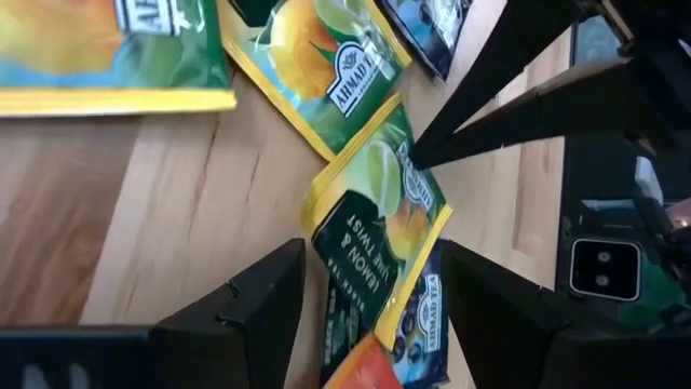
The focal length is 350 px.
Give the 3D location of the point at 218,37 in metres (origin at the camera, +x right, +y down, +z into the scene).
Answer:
(-0.032, -0.040, 0.086)

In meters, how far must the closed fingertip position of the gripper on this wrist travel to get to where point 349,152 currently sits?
0.038

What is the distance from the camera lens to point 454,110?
0.124 m

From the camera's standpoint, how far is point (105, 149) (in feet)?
0.249

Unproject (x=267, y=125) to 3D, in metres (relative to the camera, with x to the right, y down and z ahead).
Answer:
(-0.024, -0.021, 0.104)

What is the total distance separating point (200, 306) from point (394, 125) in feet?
0.323

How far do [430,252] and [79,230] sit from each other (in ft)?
0.409

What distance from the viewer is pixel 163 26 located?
7.8 cm

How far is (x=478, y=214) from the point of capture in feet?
0.648

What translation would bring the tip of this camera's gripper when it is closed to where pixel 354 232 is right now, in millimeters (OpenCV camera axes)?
(-8, -7, 9)

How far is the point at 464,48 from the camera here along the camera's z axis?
186 mm

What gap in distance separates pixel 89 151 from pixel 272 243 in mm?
51

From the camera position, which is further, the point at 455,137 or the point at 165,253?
the point at 455,137

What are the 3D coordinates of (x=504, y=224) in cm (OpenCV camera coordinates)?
(10.0, 1.7, 22.2)

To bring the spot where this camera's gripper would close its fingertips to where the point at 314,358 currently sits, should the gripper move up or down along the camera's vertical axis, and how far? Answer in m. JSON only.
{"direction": "down", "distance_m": 0.034}

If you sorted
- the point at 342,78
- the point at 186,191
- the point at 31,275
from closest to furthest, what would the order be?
the point at 31,275
the point at 186,191
the point at 342,78

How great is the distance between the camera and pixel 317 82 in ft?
0.370

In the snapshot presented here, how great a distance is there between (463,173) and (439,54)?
62 millimetres

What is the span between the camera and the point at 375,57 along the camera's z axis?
0.131 metres

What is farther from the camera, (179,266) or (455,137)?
(455,137)

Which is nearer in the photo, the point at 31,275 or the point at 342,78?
the point at 31,275

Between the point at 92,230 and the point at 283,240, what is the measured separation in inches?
1.92

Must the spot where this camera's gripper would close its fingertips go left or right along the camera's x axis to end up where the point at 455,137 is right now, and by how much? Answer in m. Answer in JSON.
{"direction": "right", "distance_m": 0.029}

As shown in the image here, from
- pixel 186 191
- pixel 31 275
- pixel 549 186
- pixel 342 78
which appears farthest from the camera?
pixel 549 186

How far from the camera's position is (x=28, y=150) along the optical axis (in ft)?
0.220

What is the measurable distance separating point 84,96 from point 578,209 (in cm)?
35.6

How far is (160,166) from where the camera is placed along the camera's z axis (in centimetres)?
8.3
